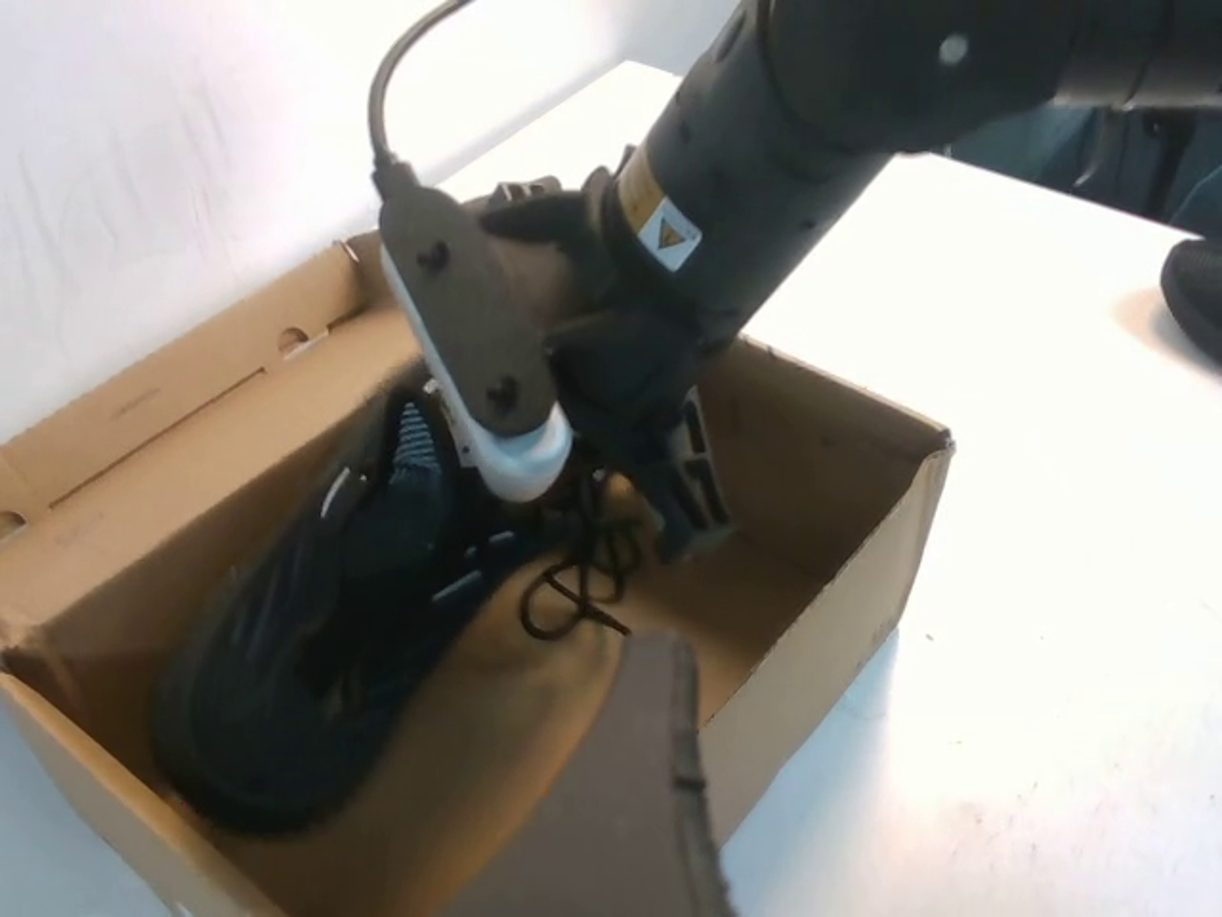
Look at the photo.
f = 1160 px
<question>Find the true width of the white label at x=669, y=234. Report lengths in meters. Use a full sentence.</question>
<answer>The white label at x=669, y=234 has a width of 0.015 meters.</answer>
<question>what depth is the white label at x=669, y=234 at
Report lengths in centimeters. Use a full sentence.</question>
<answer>The white label at x=669, y=234 sits 32.2 centimeters from the camera.</answer>
